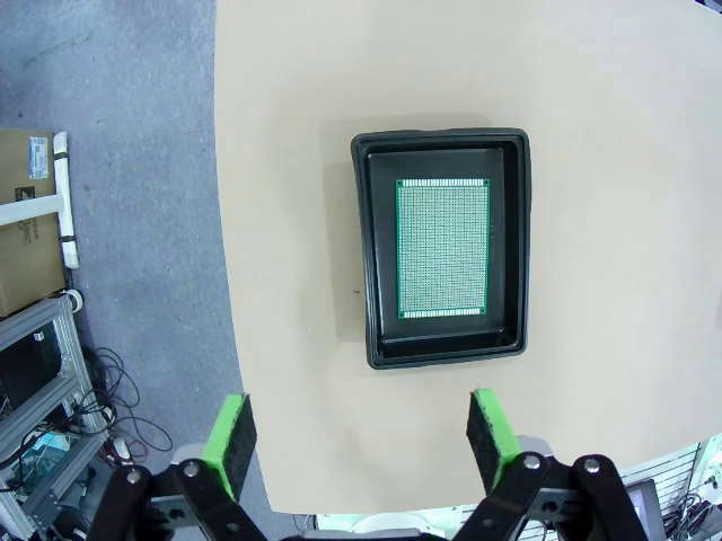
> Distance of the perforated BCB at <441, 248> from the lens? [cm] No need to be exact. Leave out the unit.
34
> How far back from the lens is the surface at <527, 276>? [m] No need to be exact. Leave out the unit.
0.31
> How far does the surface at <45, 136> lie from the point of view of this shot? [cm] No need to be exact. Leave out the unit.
104
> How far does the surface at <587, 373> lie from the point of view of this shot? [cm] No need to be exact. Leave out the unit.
38
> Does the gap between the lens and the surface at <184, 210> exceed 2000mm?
No
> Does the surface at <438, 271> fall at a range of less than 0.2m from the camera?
No
